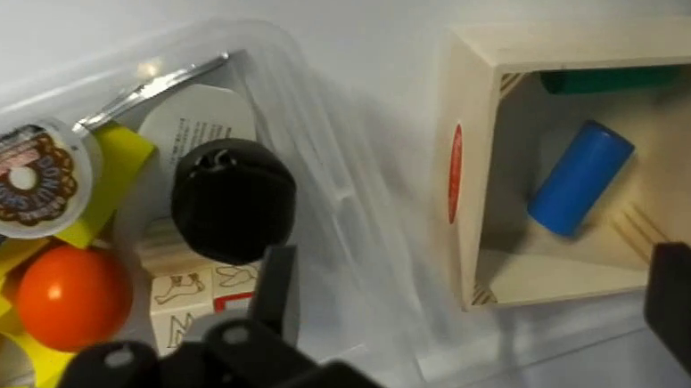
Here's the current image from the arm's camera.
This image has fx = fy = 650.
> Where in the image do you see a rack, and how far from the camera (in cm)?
not found
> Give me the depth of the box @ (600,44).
about 29.4 centimetres
